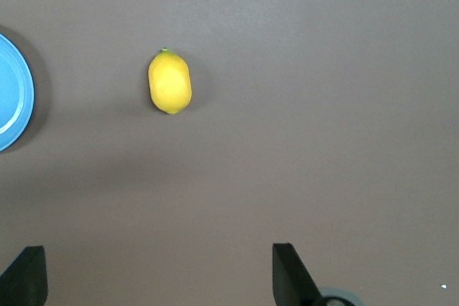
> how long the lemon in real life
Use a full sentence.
At full length, the lemon measures close to 3.7 inches.
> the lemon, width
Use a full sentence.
The true width of the lemon is 2.1 inches.
